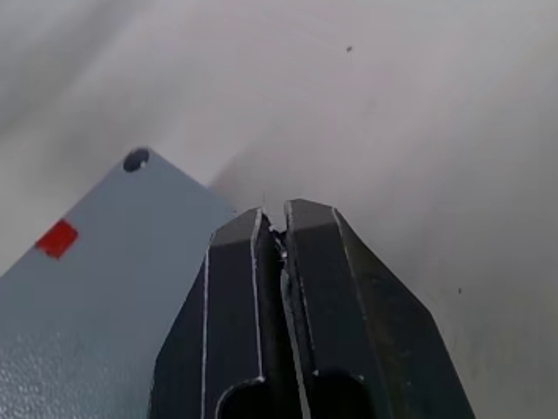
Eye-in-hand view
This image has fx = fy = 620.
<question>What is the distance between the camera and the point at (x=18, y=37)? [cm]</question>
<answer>28.8 centimeters.</answer>
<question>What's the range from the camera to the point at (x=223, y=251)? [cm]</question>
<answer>8.8 centimeters.</answer>
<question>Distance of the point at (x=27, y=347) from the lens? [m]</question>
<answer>0.123 meters.</answer>
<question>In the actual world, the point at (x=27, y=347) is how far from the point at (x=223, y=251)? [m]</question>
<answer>0.060 meters.</answer>
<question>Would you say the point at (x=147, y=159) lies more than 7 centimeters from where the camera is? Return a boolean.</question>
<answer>True</answer>
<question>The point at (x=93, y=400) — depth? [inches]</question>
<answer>4.5 inches.</answer>
